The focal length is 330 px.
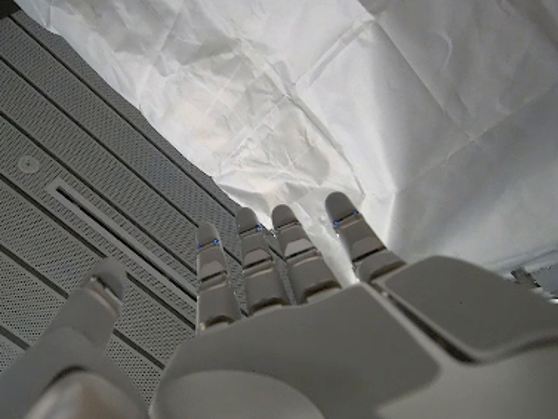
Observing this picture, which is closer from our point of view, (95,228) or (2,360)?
(2,360)

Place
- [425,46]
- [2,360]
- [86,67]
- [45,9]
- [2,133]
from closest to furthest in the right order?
[425,46] → [45,9] → [2,360] → [2,133] → [86,67]

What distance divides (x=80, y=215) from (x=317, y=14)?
1.12 meters

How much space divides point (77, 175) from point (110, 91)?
483 millimetres

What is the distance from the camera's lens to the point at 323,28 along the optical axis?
495 mm

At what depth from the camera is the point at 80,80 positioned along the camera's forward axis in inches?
56.33

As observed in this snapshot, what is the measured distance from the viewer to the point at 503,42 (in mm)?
475

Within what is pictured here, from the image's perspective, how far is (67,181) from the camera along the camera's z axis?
120.1 centimetres

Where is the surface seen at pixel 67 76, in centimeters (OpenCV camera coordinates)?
(-98.5, -57.3, 139.4)

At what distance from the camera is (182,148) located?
76.6cm

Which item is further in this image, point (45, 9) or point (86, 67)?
point (86, 67)

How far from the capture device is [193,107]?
2.219ft

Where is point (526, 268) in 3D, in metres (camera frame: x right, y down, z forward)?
(0.425, 0.100, 0.687)

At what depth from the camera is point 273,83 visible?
1.979 ft

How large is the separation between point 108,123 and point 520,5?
4.780 feet

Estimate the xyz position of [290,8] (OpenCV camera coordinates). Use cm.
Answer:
(1.0, -26.2, 49.7)

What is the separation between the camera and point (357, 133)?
592 millimetres

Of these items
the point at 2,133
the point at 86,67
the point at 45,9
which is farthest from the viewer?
the point at 86,67

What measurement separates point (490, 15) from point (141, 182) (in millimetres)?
1299

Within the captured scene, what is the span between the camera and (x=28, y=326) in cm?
92.9

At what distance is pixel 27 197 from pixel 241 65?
1.02 meters

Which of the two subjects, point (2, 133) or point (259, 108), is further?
point (2, 133)

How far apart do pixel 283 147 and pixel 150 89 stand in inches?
12.05
